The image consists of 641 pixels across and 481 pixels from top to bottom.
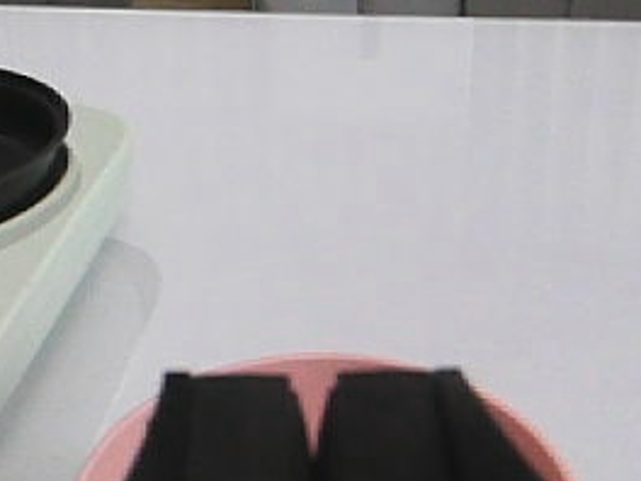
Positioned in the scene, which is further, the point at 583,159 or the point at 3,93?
the point at 583,159

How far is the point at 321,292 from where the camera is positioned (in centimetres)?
54.1

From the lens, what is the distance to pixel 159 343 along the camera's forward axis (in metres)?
0.50

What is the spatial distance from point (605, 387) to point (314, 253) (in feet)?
0.52

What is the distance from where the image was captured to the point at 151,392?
18.41 inches

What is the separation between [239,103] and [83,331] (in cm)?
29.2

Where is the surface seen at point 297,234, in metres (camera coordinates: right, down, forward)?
(-0.012, -0.003, 0.593)

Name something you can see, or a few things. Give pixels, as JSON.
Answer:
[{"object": "pink bowl", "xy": [518, 443]}]

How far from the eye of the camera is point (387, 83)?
31.73 inches

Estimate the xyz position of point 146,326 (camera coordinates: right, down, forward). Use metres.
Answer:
(-0.074, 0.036, 0.511)

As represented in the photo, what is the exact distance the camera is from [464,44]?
2.936 ft

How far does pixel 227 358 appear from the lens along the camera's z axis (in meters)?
0.49

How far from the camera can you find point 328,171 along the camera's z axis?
0.66m

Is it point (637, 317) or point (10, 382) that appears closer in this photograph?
point (10, 382)

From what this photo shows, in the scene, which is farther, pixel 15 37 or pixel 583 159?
pixel 15 37

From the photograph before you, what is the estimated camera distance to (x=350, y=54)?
86.4cm

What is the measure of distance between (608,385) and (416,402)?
0.39 meters

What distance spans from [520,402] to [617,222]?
176 mm
